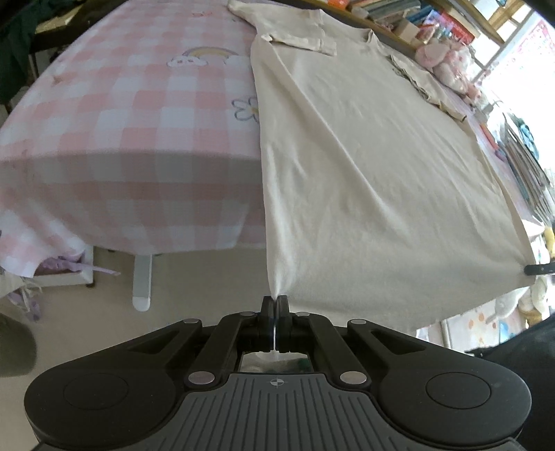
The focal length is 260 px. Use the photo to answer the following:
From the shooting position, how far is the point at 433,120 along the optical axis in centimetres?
34.5

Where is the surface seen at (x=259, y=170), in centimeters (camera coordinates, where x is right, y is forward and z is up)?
(-1.3, 17.8, 4.8)

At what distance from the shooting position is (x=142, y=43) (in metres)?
0.203

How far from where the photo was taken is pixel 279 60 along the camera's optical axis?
0.703 feet

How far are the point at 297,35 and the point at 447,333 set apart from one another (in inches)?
55.52

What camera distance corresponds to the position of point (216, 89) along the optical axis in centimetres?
19.4

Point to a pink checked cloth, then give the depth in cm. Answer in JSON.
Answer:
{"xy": [121, 115], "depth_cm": 15.0}

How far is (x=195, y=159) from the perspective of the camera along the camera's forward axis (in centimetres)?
16.0

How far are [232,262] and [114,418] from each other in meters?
0.819

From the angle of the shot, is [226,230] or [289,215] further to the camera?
[226,230]

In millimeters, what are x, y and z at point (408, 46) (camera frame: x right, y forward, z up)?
(414, 575, 613)

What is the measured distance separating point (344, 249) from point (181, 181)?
4.81 inches

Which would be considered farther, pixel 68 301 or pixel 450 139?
pixel 68 301

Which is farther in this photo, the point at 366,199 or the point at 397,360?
the point at 366,199

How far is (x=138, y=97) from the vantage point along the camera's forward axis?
0.533 feet

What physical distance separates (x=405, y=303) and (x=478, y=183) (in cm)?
28.0

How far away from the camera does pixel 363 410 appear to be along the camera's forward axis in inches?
1.82

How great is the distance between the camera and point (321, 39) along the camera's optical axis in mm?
328

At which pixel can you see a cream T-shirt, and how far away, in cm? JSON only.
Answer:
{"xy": [364, 156], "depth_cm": 21.5}

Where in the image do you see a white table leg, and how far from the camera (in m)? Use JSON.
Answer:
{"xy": [142, 278], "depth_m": 0.695}
